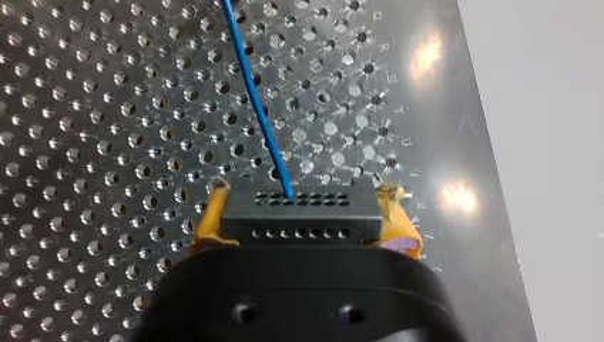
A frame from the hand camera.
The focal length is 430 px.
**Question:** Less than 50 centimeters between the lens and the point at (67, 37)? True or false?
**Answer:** true

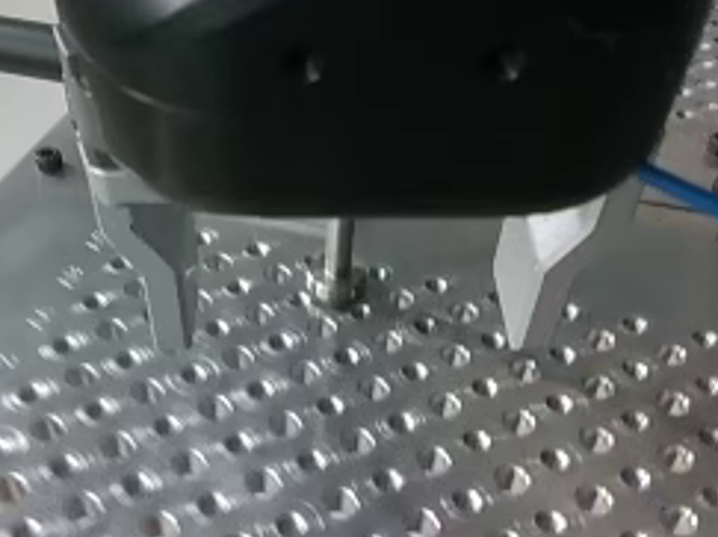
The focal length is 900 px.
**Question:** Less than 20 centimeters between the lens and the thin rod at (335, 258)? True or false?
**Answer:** false

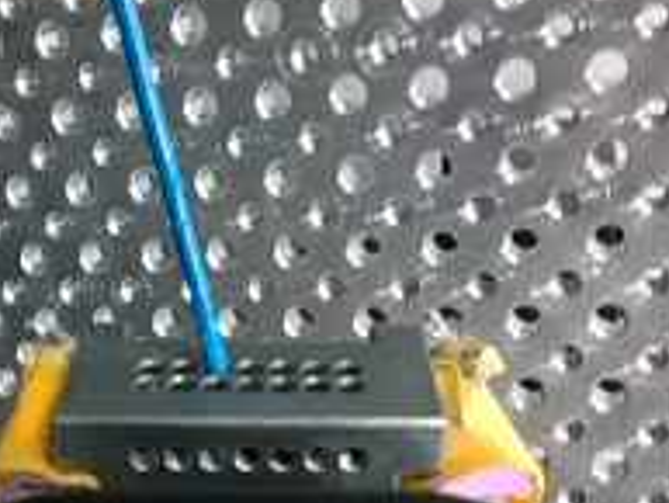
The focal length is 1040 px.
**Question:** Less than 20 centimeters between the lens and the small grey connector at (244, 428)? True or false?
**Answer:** true

